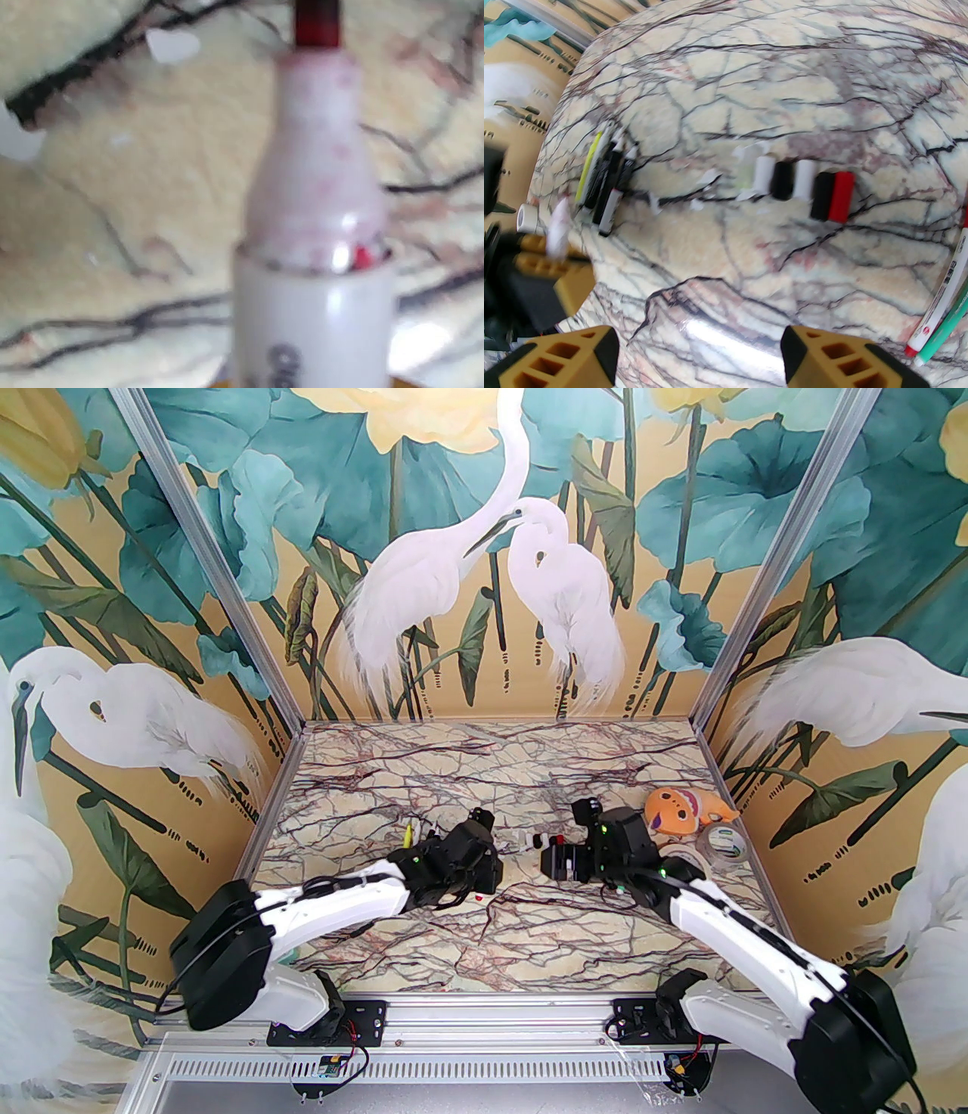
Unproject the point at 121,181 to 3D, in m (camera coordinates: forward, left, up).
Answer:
(0.177, 0.035, 0.003)

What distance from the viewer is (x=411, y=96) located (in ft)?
0.656

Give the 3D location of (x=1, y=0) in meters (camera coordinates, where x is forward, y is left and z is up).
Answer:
(0.166, 0.073, 0.054)

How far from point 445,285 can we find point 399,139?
2.13 inches

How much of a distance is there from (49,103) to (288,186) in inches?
5.40

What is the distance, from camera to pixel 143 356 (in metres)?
0.180

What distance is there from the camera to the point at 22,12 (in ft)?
0.551

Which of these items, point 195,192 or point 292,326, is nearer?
point 292,326

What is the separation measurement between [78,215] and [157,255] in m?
0.025

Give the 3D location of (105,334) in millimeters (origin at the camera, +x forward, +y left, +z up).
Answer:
(177, 41, -42)

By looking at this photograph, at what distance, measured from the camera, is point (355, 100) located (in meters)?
0.052

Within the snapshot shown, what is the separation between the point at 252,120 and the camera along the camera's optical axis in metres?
0.186

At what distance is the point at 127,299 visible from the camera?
17.8 centimetres

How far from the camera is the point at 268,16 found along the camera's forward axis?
187 millimetres

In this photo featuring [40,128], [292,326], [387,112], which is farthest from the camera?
[387,112]

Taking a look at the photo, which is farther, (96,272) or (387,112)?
(387,112)

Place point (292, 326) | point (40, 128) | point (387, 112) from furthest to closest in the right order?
1. point (387, 112)
2. point (40, 128)
3. point (292, 326)

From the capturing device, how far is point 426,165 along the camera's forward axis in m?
0.202

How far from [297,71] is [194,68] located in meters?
0.135

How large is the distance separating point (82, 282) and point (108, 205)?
0.024 metres

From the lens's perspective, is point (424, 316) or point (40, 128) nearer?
point (40, 128)

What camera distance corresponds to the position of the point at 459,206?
20.6 centimetres

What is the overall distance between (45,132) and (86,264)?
0.039 meters
